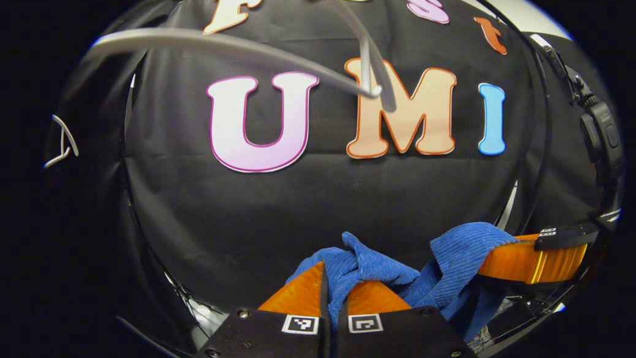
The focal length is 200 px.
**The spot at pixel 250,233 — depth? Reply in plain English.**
From where the picture was taken, the spot at pixel 250,233 is about 47.5 cm away.

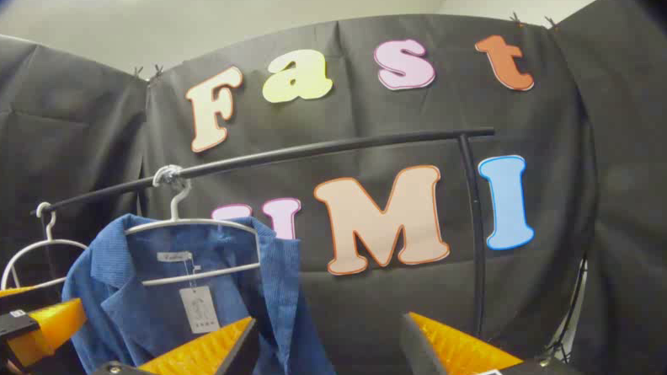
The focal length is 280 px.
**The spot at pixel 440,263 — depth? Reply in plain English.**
From where the picture was taken, the spot at pixel 440,263 is about 68.5 cm away.

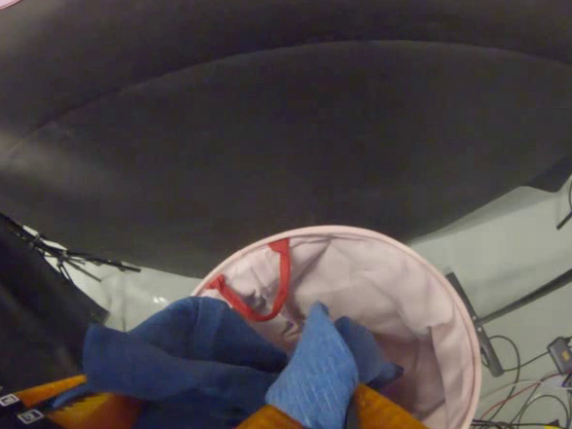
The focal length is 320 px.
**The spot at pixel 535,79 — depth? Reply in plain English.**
From where the picture was taken, the spot at pixel 535,79 is about 29.5 cm away.

